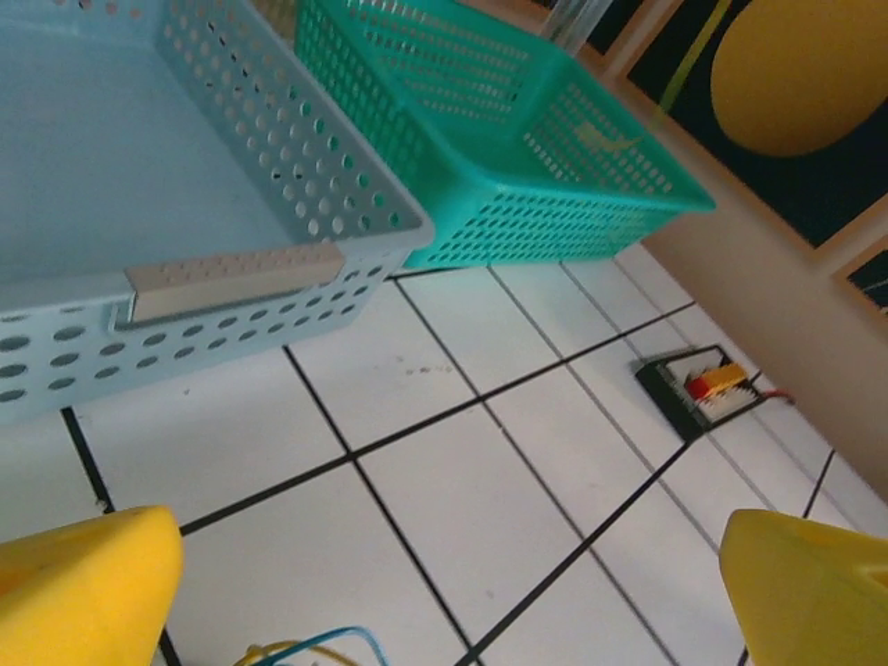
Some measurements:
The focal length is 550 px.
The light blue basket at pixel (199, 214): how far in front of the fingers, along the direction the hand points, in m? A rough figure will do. 0.24
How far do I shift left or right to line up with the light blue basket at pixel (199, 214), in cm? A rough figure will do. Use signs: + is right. -14
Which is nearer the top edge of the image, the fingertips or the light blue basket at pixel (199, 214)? the light blue basket at pixel (199, 214)
